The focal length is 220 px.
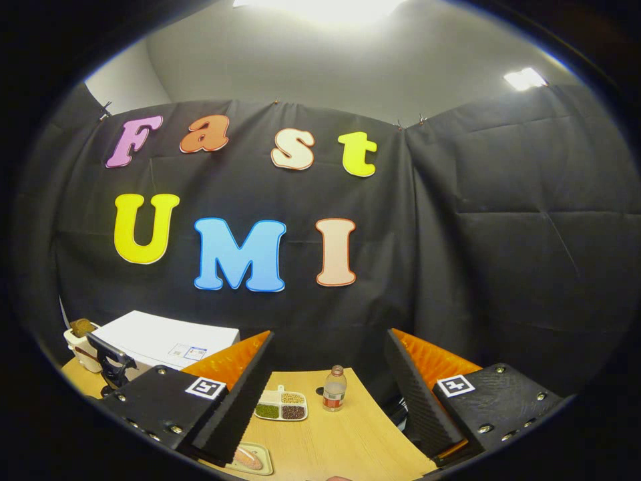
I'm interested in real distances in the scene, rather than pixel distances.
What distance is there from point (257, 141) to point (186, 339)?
2.691 feet

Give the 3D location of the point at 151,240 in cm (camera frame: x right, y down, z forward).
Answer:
(-63.4, -0.3, 62.1)

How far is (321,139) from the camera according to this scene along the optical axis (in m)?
0.839

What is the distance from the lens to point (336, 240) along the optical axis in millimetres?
814

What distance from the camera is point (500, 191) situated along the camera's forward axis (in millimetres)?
474

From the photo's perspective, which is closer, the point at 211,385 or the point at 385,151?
the point at 211,385

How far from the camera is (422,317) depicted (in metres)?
0.649

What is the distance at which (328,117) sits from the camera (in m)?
0.864

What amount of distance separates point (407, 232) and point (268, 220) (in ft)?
1.821

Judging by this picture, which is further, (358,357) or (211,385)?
(358,357)

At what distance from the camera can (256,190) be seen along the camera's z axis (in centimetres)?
75.0

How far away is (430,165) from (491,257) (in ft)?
1.607

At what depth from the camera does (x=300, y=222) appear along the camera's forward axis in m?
0.787

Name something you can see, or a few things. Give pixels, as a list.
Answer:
- tray [261,453]

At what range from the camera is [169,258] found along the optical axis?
0.644 m

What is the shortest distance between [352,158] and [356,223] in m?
0.329

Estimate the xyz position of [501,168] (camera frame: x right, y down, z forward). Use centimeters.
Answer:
(58.0, -27.2, 46.6)
